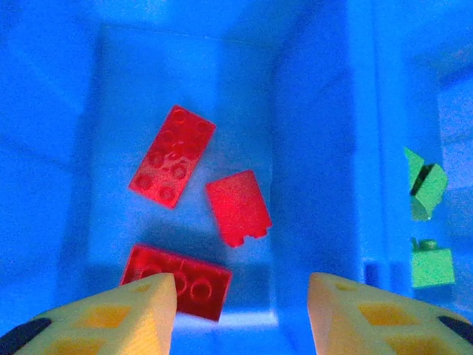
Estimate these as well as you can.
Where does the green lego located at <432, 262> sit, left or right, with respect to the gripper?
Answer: right
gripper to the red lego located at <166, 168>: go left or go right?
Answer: left
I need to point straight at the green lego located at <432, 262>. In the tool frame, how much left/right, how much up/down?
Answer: right: 4.2 in, then down: 1.6 in
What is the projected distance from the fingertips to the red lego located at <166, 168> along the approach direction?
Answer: around 4.0 in
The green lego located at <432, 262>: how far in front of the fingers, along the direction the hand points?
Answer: around 2.2 in
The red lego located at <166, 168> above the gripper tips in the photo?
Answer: yes
